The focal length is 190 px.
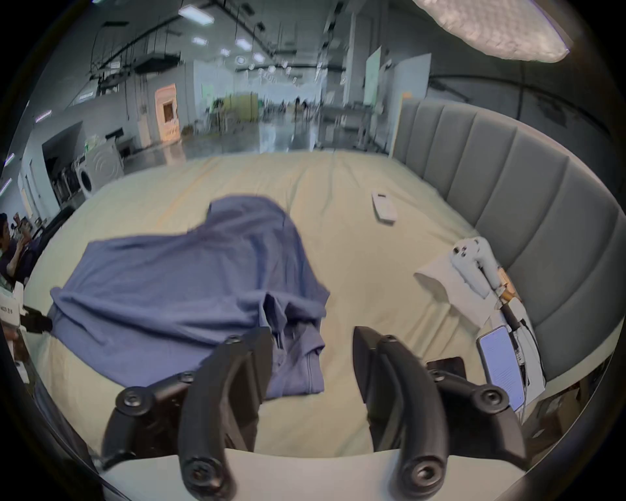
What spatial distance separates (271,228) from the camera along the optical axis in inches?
13.41

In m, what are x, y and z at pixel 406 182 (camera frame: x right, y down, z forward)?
(0.335, -0.244, 0.582)

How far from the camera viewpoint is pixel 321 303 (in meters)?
0.243

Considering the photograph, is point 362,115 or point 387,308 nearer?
point 387,308

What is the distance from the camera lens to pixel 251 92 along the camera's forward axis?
4.489 metres

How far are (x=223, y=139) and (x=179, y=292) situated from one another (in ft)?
15.717

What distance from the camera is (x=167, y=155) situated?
3053 millimetres

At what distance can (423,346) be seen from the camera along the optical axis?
19.9cm

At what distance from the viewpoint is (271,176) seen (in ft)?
1.838

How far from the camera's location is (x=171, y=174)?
63.2cm

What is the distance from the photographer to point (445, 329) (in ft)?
0.702

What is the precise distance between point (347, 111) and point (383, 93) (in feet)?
3.782

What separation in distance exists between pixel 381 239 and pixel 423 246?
96 millimetres

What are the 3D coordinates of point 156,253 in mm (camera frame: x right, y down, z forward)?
(-320, 5, 288)

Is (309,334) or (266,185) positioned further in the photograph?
(266,185)

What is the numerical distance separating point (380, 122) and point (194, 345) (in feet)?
13.710

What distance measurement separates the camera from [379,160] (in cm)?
75.9

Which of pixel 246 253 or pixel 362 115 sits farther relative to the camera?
pixel 362 115

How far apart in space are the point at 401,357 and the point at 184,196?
24.38 inches

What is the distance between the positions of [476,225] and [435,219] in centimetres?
13.7

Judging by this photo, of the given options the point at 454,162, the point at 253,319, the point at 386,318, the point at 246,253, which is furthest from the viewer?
the point at 454,162

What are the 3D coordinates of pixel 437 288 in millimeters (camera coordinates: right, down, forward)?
(211, 65, 267)

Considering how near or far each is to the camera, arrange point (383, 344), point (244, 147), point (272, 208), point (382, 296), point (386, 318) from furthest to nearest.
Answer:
1. point (244, 147)
2. point (272, 208)
3. point (382, 296)
4. point (386, 318)
5. point (383, 344)
